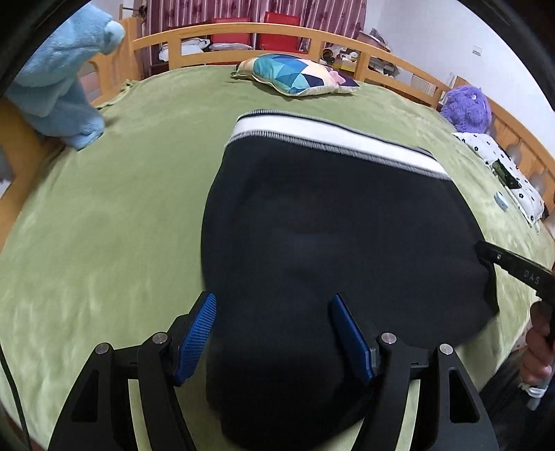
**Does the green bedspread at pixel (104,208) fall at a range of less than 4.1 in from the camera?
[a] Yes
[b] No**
[b] No

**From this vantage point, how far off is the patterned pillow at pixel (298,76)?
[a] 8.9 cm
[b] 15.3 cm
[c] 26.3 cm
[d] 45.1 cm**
[d] 45.1 cm

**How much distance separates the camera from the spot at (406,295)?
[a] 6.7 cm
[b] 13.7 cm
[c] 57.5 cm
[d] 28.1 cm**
[b] 13.7 cm

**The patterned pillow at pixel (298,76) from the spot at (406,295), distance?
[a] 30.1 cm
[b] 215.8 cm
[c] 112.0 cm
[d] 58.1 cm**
[d] 58.1 cm

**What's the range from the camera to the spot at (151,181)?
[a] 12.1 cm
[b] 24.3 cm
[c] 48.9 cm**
[b] 24.3 cm

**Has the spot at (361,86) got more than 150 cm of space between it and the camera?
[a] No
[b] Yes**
[a] No

